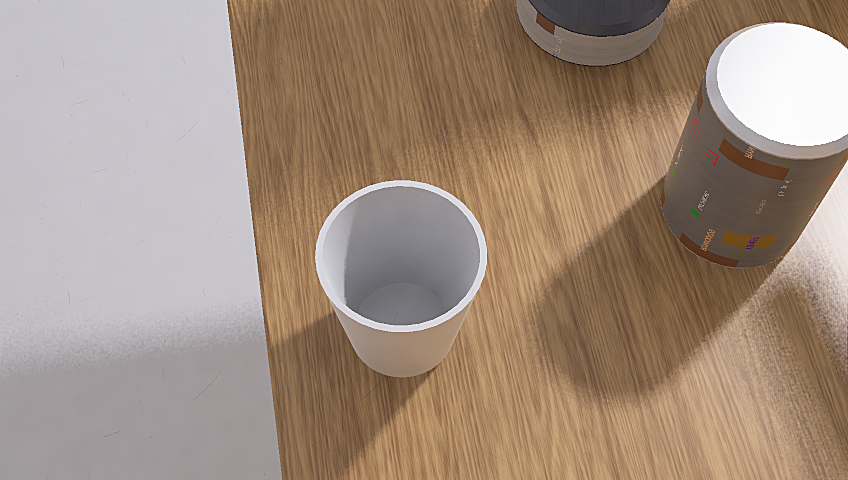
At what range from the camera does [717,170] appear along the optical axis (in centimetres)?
51.2

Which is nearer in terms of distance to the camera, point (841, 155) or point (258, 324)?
point (841, 155)

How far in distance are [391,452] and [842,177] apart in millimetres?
282

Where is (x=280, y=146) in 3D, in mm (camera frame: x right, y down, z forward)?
(-77, -50, 606)

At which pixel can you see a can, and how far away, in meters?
(759, 145), 0.482 meters

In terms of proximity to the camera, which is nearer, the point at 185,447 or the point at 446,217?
the point at 446,217

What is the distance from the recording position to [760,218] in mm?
525

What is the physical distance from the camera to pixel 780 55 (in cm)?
50.1

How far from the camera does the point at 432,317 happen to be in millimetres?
554

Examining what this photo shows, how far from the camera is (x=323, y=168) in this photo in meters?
0.600

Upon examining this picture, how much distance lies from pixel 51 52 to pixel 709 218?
1168mm

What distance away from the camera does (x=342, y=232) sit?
1.663ft

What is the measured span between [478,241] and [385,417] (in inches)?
4.05

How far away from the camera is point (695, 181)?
53.3 cm

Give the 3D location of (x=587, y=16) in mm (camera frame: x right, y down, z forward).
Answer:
(88, -120, 606)

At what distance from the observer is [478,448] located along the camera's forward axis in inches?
20.74

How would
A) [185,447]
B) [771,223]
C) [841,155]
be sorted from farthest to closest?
1. [185,447]
2. [771,223]
3. [841,155]

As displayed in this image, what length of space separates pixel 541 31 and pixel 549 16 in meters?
0.015
